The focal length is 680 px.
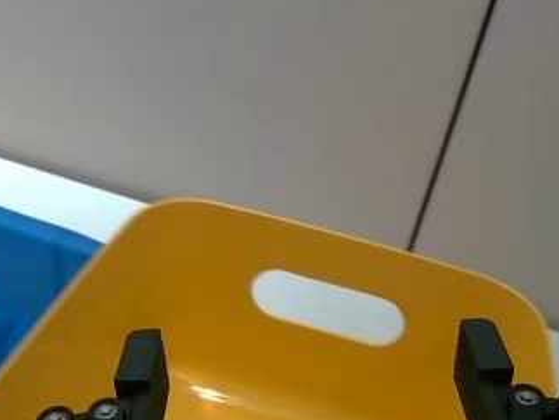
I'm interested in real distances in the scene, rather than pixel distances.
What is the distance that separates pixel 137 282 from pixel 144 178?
184mm

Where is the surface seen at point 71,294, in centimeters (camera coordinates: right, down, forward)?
(-7.6, 3.1, 24.7)

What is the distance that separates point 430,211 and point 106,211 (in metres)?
0.221

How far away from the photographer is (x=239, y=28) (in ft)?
1.275

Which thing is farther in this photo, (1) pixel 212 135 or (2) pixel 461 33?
(1) pixel 212 135

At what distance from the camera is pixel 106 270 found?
274 millimetres

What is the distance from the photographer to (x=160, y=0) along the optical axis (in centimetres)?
40.0

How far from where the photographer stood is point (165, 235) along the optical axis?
300mm

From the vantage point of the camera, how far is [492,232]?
0.387m

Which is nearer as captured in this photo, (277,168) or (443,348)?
(443,348)

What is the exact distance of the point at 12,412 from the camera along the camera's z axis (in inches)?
8.59

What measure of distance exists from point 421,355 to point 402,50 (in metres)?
0.159

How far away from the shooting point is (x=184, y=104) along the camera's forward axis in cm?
42.8

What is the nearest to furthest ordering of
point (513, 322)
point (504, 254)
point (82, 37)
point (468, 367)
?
point (468, 367) → point (513, 322) → point (504, 254) → point (82, 37)

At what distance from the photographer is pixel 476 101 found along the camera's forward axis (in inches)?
14.01

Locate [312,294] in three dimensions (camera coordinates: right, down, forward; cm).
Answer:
(2.1, 5.4, 43.2)

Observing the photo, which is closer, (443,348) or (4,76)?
(443,348)

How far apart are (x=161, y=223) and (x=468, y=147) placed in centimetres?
17.4

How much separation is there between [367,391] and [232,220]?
0.106 metres

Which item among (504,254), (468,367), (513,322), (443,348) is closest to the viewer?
(468,367)

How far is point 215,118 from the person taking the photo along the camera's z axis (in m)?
0.423

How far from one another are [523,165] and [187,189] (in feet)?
0.701

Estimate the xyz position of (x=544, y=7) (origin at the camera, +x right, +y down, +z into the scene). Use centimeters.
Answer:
(12.4, -9.5, 32.4)
